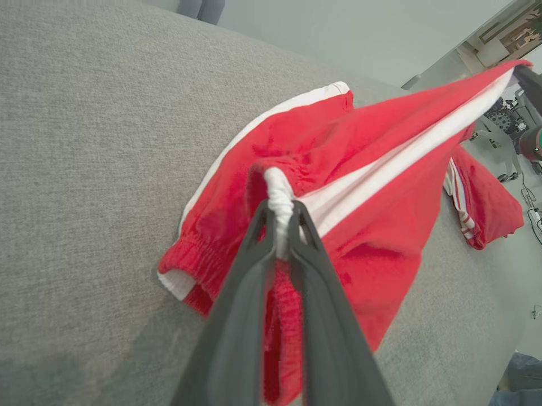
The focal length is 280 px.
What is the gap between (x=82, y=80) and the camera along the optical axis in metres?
0.16

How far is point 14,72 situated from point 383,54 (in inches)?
38.38

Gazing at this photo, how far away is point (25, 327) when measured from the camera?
0.343 feet

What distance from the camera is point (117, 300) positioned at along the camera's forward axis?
0.12 m

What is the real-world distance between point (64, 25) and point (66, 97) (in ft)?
0.22

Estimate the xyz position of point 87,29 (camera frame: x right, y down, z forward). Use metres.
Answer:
(-0.126, -0.119, 0.179)

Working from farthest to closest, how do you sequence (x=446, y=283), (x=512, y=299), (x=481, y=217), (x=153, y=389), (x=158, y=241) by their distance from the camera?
(x=512, y=299) > (x=481, y=217) > (x=446, y=283) > (x=158, y=241) > (x=153, y=389)

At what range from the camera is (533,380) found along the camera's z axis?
0.70m

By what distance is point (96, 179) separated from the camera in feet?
0.46

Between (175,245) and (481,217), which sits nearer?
(175,245)

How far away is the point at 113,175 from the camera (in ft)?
0.48

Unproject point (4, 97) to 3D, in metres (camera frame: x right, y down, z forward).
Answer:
(-0.136, -0.054, 0.132)

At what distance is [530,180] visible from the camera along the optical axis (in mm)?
2287

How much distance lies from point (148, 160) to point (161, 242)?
5.0 centimetres

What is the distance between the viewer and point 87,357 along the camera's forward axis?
0.11 metres

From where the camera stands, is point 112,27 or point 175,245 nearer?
point 175,245

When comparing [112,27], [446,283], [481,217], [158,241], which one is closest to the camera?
[158,241]

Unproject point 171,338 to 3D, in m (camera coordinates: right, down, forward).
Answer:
(-0.047, 0.064, 0.131)

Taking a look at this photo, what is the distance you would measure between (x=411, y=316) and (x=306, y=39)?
0.71 metres

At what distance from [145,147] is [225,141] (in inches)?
2.20

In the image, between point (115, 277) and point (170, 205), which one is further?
point (170, 205)

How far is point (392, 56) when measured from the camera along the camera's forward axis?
2.919 ft

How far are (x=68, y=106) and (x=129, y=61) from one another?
0.06m
